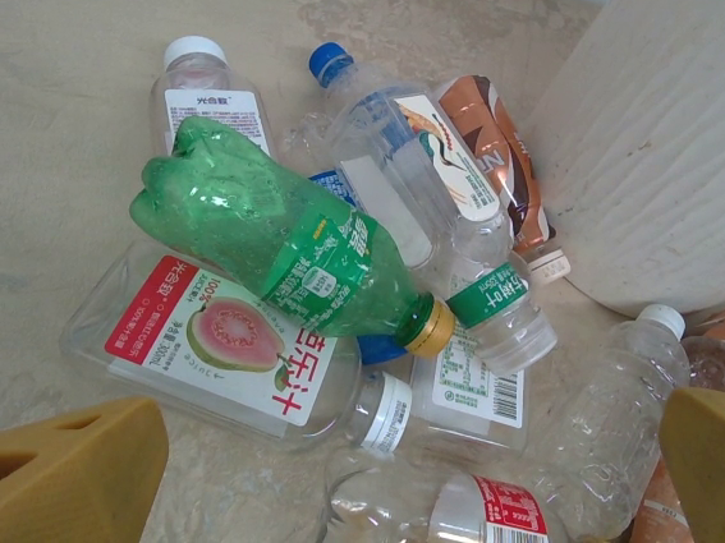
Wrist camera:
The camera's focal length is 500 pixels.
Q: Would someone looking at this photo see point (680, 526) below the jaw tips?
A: yep
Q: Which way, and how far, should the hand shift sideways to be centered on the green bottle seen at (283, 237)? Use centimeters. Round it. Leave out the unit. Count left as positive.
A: 5
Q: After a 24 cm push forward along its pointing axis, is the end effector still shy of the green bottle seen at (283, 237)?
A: nope
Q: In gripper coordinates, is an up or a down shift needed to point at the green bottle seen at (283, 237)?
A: down
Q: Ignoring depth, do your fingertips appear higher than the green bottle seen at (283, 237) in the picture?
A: nope
